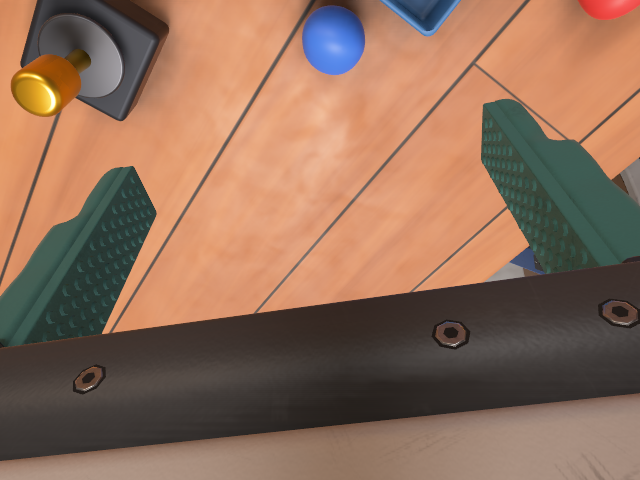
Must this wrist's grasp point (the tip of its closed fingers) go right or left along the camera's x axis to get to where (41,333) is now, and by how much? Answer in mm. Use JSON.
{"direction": "left", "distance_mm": 56}

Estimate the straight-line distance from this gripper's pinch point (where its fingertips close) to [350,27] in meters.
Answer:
0.128

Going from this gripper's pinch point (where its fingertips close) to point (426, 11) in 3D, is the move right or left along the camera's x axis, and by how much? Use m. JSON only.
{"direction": "right", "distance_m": 0.064}

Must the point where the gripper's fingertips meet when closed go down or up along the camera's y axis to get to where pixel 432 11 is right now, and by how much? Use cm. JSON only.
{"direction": "up", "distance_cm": 10.2}

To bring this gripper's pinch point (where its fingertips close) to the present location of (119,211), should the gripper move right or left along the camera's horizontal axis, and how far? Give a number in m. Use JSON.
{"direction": "left", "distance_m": 0.056}

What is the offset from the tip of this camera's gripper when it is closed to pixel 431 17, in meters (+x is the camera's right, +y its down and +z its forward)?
(0.066, -0.097, 0.104)

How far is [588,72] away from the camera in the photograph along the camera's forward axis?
28.6cm

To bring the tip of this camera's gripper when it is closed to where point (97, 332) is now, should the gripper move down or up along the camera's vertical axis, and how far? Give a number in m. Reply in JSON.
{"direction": "down", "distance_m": 0.049}

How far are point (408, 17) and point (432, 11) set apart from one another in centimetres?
2.5

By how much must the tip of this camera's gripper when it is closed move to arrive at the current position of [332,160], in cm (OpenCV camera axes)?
(1.3, -3.0, 17.3)

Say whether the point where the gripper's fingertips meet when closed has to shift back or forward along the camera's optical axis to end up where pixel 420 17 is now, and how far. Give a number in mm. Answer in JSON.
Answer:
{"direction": "forward", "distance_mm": 111}

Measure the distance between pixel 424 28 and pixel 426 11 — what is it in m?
0.022

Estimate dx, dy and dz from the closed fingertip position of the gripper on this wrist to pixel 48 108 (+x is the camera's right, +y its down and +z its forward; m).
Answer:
(-0.118, -0.034, 0.057)

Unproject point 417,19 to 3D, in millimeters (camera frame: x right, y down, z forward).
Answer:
(54, -123, 257)

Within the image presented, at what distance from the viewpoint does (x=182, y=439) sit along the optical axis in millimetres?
55

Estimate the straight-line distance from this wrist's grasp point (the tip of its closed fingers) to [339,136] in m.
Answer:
0.168

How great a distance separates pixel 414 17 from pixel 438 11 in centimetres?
1.3

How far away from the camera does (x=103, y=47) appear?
0.790ft

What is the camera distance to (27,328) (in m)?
0.097

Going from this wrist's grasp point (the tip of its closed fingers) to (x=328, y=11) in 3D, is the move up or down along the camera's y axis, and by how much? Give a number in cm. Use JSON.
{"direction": "up", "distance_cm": 9.5}
